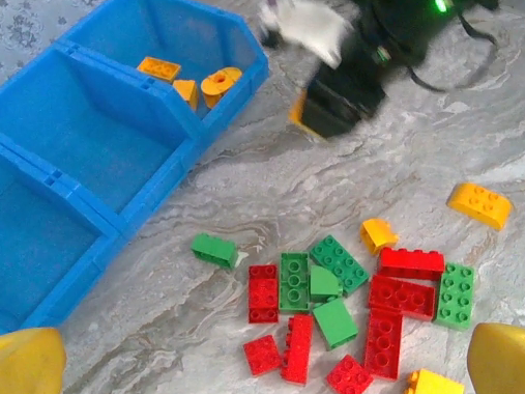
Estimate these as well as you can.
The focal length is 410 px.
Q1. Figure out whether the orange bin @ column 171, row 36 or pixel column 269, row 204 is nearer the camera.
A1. pixel column 269, row 204

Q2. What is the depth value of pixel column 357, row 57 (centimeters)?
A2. 32.9 centimeters

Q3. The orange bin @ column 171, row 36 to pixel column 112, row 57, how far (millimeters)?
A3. 96 millimeters

